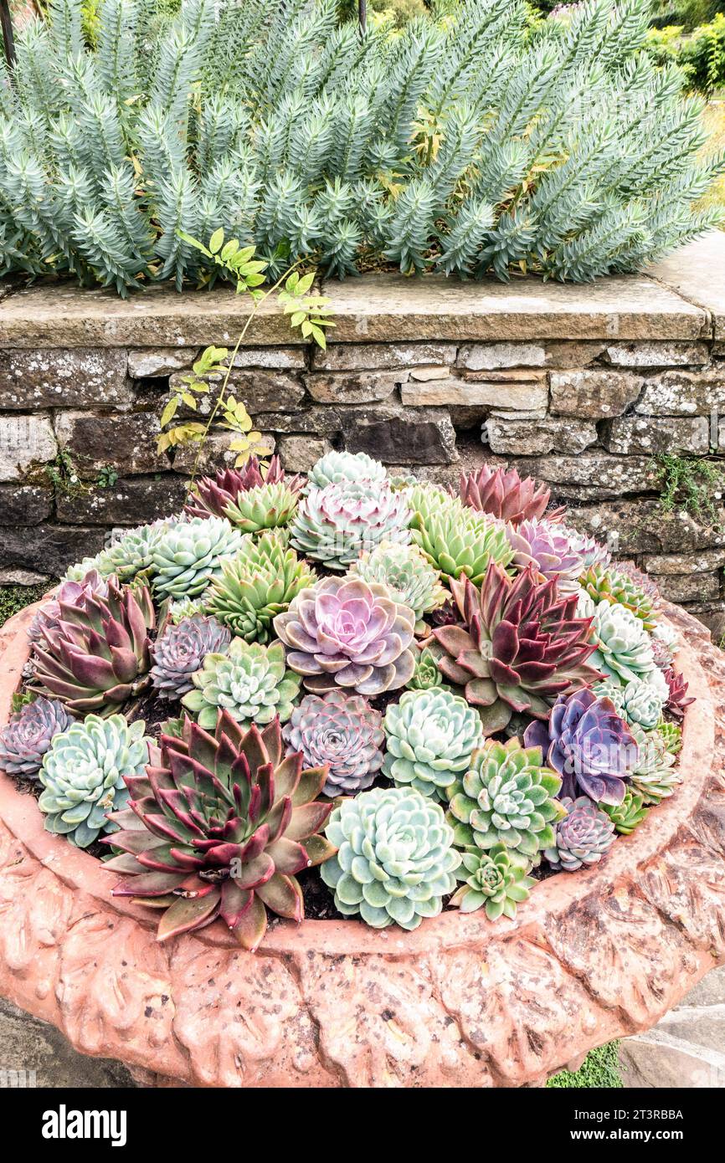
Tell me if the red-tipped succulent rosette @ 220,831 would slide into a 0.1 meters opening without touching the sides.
Nope
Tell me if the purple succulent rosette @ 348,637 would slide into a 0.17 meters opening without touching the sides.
Yep
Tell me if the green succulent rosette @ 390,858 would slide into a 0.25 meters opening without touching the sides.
Yep
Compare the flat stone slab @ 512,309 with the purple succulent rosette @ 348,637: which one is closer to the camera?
purple succulent rosette
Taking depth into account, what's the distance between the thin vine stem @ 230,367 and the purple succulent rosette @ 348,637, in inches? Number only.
32.0
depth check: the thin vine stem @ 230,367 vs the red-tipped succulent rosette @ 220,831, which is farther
thin vine stem
